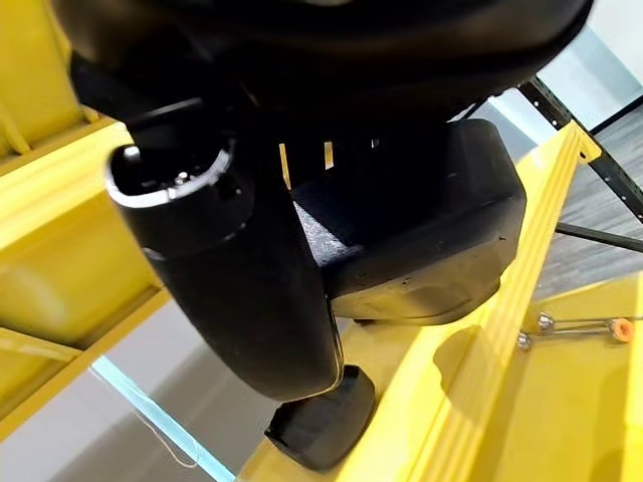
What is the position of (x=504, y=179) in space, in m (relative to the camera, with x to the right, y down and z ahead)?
(0.051, -0.019, 0.085)

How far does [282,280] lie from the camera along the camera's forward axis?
71mm

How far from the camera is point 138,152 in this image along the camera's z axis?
0.199 ft

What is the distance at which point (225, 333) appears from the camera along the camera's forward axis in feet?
0.248

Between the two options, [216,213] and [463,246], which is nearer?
[216,213]

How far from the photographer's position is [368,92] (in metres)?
0.061

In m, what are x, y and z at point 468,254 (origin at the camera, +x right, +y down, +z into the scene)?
(0.042, 0.002, 0.087)

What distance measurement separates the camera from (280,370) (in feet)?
0.281

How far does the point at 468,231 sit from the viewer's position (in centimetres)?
8.3

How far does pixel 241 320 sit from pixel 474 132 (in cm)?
8.5

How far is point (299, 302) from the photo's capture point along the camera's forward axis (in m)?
0.076

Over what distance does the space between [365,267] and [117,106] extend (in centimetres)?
6.4

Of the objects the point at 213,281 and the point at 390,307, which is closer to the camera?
the point at 213,281

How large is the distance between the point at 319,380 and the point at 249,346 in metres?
0.027

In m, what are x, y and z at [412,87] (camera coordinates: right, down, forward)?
(0.019, -0.032, 0.062)

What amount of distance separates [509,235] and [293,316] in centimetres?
6.7

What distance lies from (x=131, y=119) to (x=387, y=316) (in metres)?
0.089

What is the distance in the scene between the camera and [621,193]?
64.3cm

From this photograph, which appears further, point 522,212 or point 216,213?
point 522,212

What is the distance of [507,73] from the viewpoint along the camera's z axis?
6.1 cm
